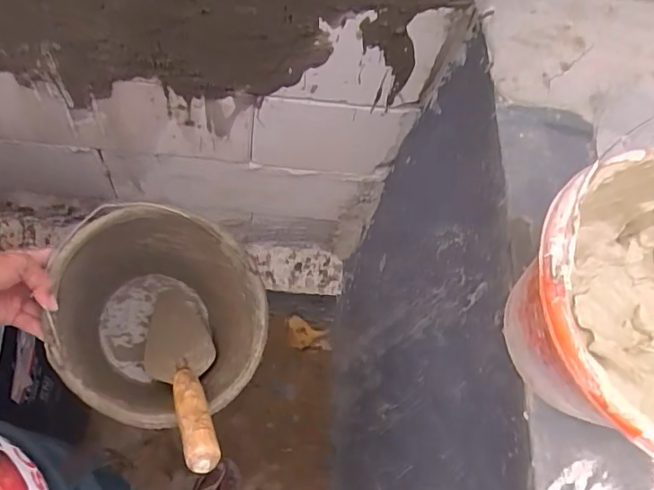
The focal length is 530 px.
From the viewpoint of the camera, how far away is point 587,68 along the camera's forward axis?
0.644m

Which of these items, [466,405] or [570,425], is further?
[466,405]

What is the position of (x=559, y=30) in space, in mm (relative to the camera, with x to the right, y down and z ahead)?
(271, -251, 640)

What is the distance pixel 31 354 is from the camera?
2.756 ft

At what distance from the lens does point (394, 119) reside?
2.892 feet

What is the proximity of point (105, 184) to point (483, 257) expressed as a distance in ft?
2.668

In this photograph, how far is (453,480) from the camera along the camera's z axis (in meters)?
0.654

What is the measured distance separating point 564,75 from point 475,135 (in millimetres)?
116

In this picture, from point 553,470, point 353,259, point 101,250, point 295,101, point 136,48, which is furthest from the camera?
point 353,259

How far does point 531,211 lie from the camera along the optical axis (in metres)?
0.575

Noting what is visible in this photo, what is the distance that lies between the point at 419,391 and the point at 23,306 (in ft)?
1.793

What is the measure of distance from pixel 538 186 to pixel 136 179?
798 mm

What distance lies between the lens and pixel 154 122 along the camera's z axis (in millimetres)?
898

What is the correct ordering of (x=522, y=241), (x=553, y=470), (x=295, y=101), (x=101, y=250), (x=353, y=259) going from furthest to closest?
(x=353, y=259) → (x=295, y=101) → (x=101, y=250) → (x=522, y=241) → (x=553, y=470)

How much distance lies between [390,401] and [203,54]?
64.7 cm

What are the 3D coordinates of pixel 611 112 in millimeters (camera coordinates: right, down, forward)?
(345, -162, 671)

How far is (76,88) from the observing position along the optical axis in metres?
0.809

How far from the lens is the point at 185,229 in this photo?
2.156ft

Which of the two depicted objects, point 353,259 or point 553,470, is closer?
point 553,470

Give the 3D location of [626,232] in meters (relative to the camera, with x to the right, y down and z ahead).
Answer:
(0.269, -0.011, 0.499)

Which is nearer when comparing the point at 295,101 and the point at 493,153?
the point at 493,153

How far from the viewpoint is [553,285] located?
0.378 meters

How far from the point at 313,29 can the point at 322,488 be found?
3.599ft
